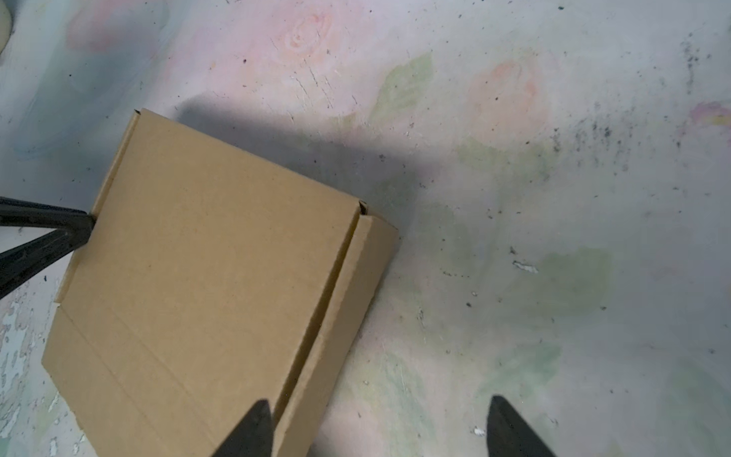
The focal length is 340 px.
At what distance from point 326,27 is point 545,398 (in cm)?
25.2

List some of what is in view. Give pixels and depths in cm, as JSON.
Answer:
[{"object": "paper box", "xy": [207, 282], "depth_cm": 18.6}]

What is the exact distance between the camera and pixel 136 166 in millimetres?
232

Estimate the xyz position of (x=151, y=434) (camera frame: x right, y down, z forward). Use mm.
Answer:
(-115, 104, 188)

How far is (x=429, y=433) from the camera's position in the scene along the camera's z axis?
0.577 ft

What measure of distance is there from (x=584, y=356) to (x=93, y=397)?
0.280 metres

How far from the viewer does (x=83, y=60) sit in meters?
0.359

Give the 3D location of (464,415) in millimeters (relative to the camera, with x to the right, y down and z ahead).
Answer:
(50, 88, 171)

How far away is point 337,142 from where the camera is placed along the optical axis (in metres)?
0.224

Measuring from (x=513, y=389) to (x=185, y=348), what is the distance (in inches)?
6.66

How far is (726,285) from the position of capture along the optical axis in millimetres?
140

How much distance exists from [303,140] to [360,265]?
0.114 meters

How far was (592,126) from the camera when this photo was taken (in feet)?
0.550

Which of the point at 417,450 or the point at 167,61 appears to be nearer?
the point at 417,450

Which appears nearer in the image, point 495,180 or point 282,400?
point 282,400

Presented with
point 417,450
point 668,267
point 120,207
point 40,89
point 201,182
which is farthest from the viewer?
point 40,89

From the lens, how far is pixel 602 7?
17.4 centimetres

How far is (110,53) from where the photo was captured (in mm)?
343
